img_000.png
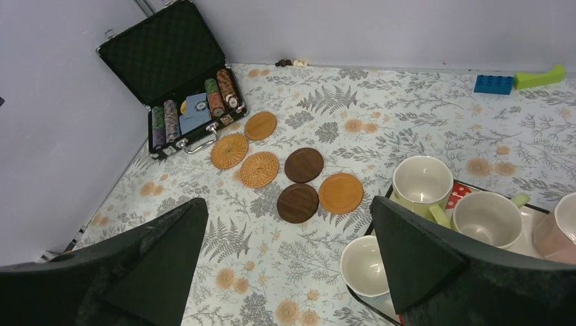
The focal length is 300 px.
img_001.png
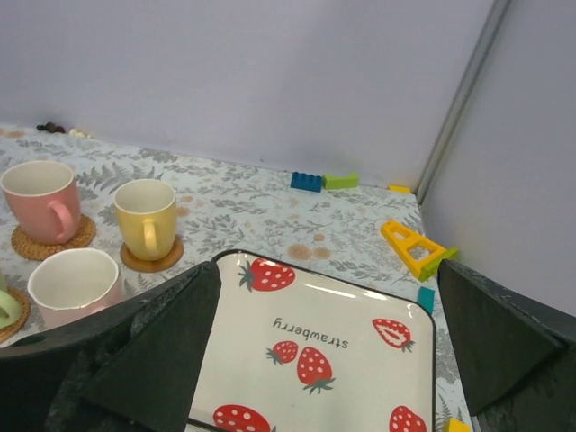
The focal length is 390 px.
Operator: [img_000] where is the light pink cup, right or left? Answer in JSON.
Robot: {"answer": "right"}
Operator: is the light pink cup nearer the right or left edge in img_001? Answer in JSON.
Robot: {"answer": "left"}
